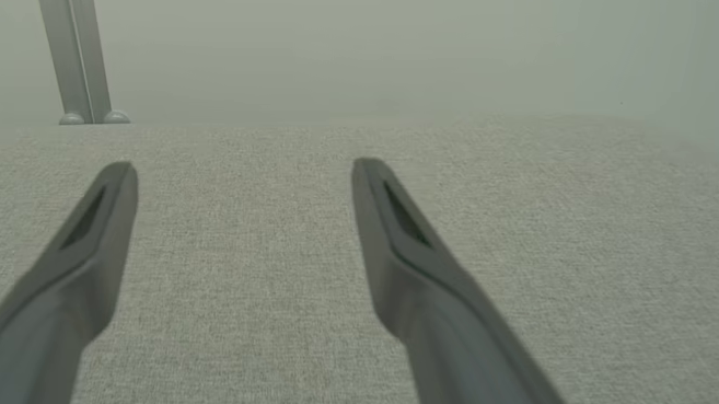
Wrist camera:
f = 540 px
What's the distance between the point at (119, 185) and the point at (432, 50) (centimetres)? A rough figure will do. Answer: Estimated: 71 centimetres.
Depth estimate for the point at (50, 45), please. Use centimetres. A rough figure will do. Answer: Maybe 66 centimetres.
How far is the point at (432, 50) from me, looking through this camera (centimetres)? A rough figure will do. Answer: 76 centimetres.
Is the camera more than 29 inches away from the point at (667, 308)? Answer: nope
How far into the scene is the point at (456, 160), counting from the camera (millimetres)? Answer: Looks like 427 millimetres.
